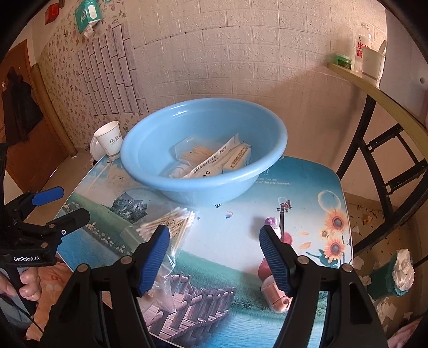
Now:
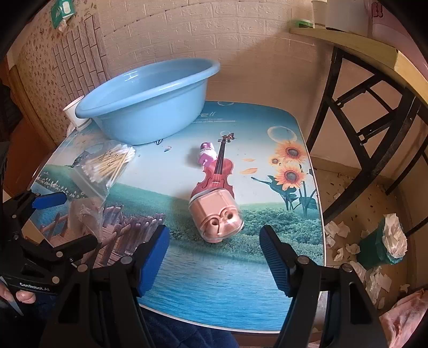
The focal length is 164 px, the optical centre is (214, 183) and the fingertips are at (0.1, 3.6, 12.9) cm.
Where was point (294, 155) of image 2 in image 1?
[338, 226]
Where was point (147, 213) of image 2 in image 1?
[218, 286]
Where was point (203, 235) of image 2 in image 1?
[274, 310]
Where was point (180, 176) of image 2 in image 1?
[246, 250]
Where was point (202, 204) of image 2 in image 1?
[277, 288]
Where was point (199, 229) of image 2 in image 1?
[271, 304]
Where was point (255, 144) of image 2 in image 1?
[309, 215]
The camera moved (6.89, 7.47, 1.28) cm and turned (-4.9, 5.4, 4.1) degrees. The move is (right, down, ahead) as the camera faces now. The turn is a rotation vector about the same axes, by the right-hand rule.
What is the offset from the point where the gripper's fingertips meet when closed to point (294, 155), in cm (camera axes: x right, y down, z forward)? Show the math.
Match in image 1: (338, 226)
Lens distortion: too large to triangulate
Estimated depth ≈ 20.7 cm
Right of the camera ≈ 11.2 cm
Down from the camera ≈ -3.9 cm
From the fingertips = (right, down, depth) − fingertips = (11.2, -3.9, 20.7) − (0.1, 3.6, 12.9) = (11.1, -7.5, 7.8) cm
Would closing now pinch that exact spot? no
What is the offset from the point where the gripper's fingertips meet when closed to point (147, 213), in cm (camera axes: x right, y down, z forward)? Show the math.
Match in image 1: (218, 286)
Lens distortion: too large to triangulate
Estimated depth ≈ 16.5 cm
Right of the camera ≈ -7.2 cm
Down from the camera ≈ 3.2 cm
From the fingertips = (right, down, depth) − fingertips = (-7.2, 3.2, 16.5) − (0.1, 3.6, 12.9) = (-7.3, -0.4, 3.6) cm
Would closing now pinch that exact spot? no
